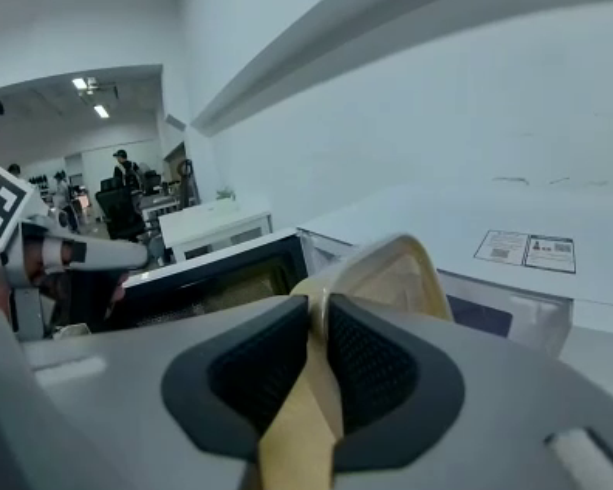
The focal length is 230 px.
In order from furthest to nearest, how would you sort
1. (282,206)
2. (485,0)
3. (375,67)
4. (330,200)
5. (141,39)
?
(141,39), (282,206), (330,200), (375,67), (485,0)

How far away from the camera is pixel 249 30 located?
67.2cm

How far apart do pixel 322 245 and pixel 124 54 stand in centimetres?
268.2

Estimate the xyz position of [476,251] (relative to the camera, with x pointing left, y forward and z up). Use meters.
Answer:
(-0.167, 0.203, -0.014)

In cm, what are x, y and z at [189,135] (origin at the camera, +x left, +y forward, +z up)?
(115.6, 196.9, 100.7)

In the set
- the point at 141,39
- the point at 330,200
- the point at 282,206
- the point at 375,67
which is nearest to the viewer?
the point at 375,67

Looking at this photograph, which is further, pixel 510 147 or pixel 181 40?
pixel 181 40

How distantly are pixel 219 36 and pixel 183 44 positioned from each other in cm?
125.3

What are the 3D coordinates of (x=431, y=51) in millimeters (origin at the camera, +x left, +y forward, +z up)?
(-302, 388, 449)

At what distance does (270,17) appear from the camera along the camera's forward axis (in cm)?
56.0

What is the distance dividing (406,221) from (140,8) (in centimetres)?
300.8

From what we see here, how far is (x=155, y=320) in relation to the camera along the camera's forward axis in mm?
322

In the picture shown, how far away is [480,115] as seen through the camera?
37.9cm

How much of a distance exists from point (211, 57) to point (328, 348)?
161.8cm

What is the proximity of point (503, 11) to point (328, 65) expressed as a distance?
1.858ft

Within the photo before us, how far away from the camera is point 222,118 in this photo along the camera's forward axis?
158.8 cm

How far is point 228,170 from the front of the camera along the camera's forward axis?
1805 mm

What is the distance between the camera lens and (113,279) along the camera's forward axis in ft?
0.677

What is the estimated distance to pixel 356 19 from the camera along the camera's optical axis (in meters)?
0.481

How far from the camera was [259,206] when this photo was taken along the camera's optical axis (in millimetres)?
1512

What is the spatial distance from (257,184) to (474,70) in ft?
4.200

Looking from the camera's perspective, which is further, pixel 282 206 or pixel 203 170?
pixel 203 170

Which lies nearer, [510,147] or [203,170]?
[510,147]
